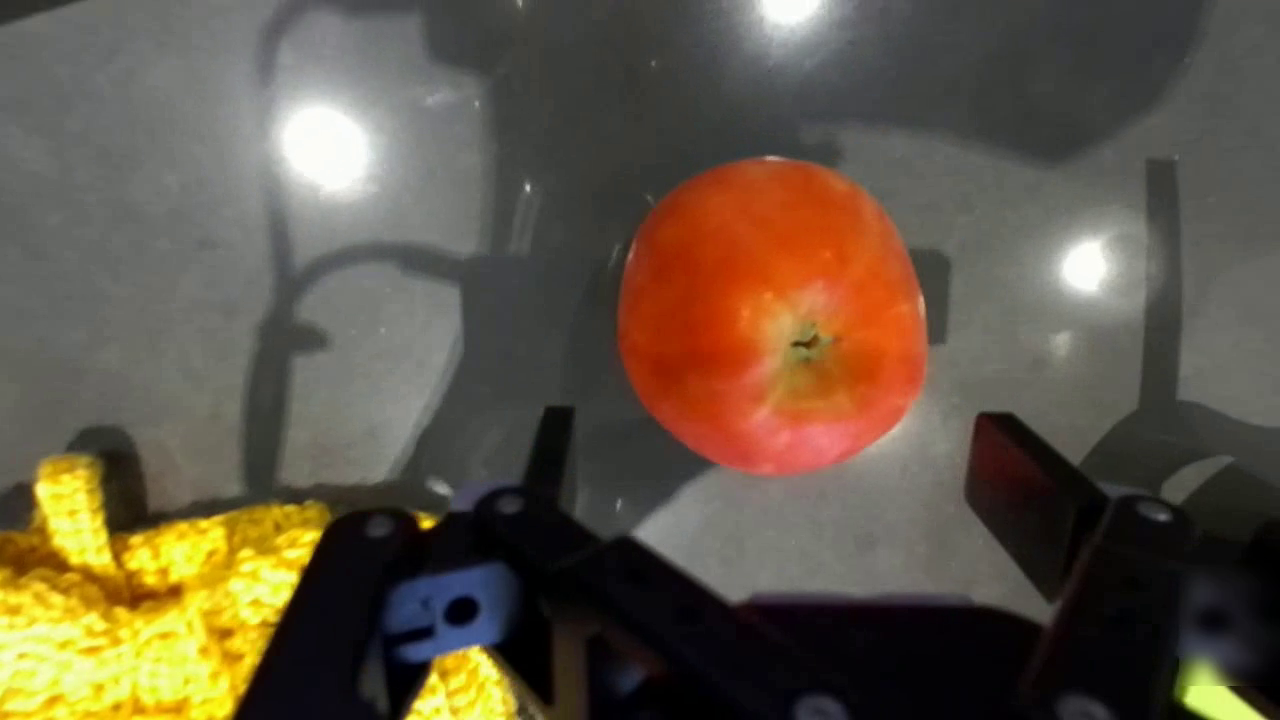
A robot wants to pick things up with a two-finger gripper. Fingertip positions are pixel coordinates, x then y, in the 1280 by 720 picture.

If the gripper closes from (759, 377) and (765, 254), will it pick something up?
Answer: No

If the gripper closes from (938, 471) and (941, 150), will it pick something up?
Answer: No

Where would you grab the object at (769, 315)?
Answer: [[746, 482], [778, 143]]

